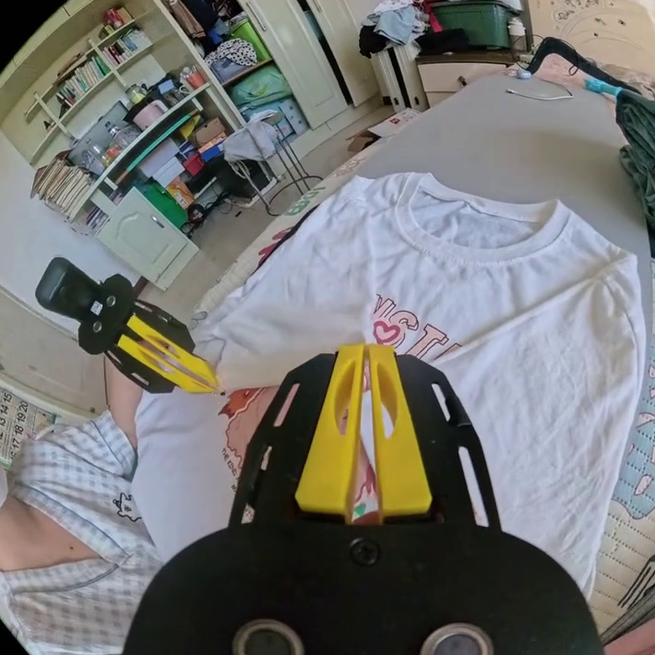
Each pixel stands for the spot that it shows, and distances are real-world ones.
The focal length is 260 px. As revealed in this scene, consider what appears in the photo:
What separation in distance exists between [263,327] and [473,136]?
20.64 inches

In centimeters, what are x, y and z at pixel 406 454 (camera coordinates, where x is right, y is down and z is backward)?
(2.1, 3.5, -6.4)

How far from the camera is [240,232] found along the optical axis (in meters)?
1.754

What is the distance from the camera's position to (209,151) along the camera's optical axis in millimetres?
1657

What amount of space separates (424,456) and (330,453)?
0.027 m

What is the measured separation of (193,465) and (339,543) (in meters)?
0.323

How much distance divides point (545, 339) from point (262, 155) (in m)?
1.464

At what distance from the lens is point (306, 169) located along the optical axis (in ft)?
6.101

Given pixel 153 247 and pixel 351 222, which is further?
pixel 153 247

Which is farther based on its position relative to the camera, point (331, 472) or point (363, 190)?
point (363, 190)

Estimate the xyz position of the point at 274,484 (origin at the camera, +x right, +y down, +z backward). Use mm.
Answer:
(-16, 41, -61)

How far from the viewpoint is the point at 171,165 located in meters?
1.710

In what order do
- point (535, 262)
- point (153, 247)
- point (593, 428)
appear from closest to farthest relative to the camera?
point (593, 428), point (535, 262), point (153, 247)

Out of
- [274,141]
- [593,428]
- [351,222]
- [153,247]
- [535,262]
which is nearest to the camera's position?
[593,428]

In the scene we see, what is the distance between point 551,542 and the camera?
0.098m

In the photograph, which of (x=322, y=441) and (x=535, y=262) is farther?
(x=535, y=262)

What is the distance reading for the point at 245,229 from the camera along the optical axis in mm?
1739

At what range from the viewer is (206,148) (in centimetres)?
163.7

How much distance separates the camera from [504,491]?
136 millimetres

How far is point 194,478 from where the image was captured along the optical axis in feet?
0.892

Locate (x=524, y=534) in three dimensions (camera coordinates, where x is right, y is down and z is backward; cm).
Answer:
(14.0, 15.2, -11.3)

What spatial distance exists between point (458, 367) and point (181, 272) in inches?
87.56

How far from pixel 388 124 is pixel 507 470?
1.840 meters
